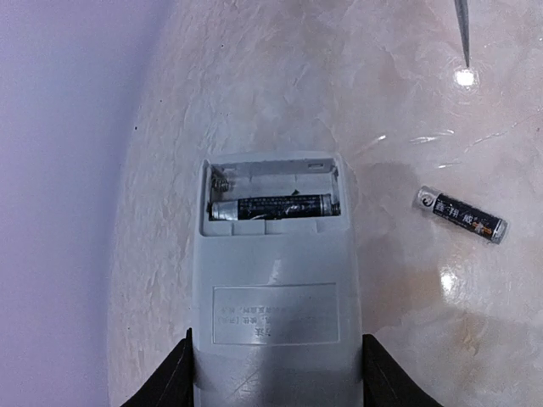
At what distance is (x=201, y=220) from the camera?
100 mm

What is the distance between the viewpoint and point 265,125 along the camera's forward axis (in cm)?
21.5

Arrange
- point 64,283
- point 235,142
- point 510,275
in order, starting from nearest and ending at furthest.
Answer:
point 510,275
point 235,142
point 64,283

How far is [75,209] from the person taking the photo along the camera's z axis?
46.6 centimetres

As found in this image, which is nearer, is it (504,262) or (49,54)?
(504,262)

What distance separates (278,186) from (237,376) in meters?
0.067

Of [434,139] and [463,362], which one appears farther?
[434,139]

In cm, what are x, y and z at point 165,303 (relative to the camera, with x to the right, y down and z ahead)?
(-11.4, 10.6, 29.7)

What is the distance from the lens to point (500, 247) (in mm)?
98

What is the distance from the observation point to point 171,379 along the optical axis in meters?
0.067

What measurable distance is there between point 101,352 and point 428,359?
2.115ft

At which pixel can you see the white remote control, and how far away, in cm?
(276, 280), 9.0 cm

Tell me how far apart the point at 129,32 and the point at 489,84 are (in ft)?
1.956

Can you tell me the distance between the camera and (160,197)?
33.7cm

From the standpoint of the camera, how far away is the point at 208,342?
0.275ft

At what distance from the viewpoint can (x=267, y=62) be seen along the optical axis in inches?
8.92

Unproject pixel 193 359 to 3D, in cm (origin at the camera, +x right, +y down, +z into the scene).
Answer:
(-2.5, 4.8, 8.3)

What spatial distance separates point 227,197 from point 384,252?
0.081 metres
